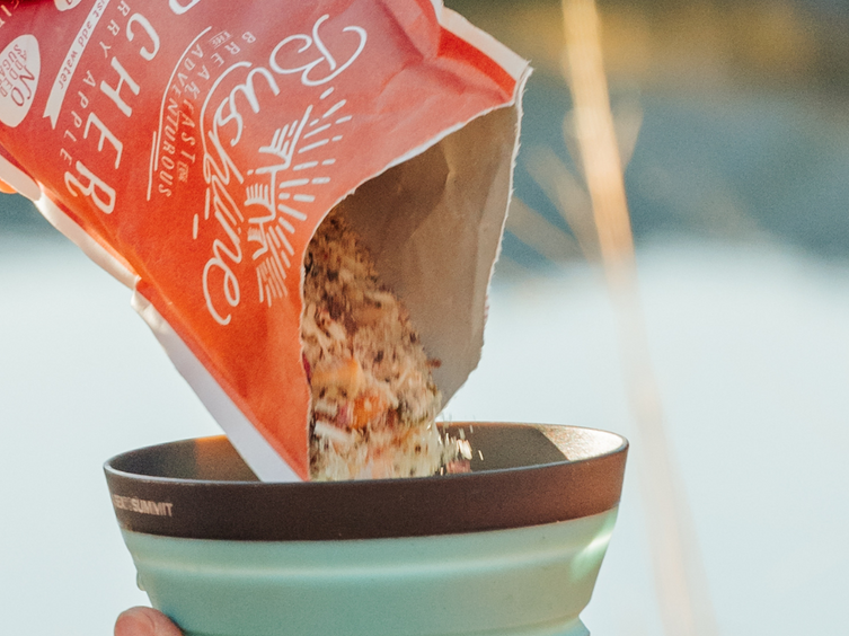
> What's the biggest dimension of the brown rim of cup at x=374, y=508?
That's around 11 centimetres.
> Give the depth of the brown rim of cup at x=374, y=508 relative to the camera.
Around 56 centimetres.
